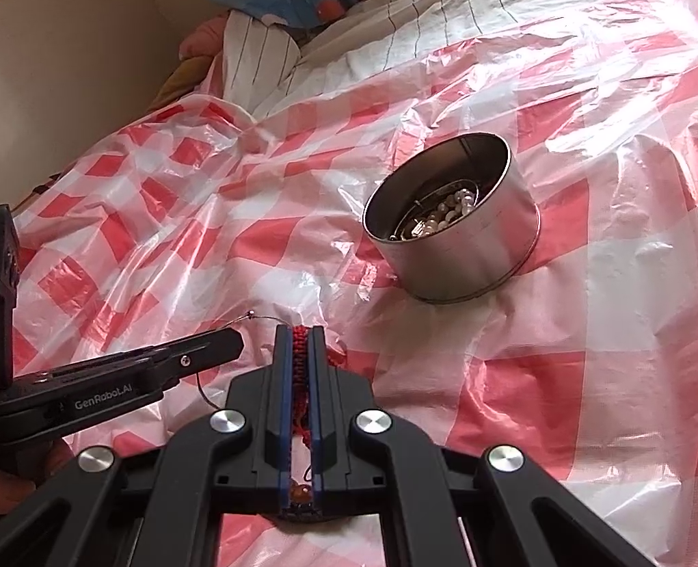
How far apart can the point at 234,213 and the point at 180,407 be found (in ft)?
0.705

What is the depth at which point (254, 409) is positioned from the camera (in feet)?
0.293

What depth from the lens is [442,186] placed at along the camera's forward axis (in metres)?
0.277

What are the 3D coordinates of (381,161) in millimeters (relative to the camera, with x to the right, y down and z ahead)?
(28, -100, 338)

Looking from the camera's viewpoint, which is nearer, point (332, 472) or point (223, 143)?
point (332, 472)

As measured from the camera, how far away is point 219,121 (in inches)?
25.49

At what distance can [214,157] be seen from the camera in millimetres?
619

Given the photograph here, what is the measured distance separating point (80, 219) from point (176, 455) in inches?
19.27

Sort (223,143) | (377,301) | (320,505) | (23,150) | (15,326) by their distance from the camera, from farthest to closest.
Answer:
(23,150) → (223,143) → (15,326) → (377,301) → (320,505)

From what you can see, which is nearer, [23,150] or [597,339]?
[597,339]

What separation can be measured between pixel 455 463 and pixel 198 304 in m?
0.293

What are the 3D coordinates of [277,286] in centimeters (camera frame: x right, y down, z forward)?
(-4.9, 0.3, 28.5)

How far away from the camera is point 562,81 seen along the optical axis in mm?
289

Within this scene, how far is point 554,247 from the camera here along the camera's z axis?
20.2cm

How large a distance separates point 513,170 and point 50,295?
0.452 meters

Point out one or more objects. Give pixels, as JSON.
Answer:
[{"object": "red cord bracelet", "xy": [299, 367]}]

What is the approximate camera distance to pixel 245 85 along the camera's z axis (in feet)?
2.376

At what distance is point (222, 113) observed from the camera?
2.131 feet
